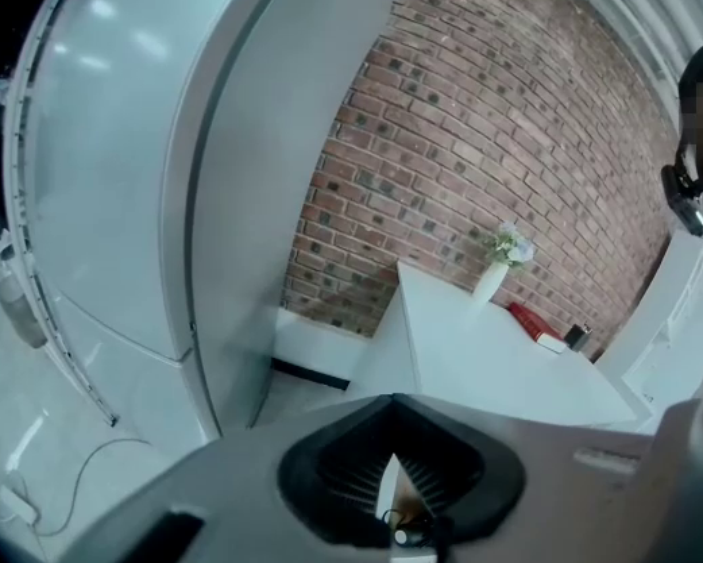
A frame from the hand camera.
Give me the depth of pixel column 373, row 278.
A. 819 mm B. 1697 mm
A
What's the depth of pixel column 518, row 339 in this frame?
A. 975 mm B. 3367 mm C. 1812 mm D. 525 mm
D
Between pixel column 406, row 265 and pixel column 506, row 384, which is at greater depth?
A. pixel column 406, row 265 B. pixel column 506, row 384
A
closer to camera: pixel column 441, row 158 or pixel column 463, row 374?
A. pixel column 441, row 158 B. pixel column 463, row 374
B
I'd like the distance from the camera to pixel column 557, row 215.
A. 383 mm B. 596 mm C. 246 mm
B
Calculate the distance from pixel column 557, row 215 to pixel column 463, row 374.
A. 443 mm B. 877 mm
B
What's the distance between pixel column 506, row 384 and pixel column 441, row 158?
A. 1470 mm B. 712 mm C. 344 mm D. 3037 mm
B
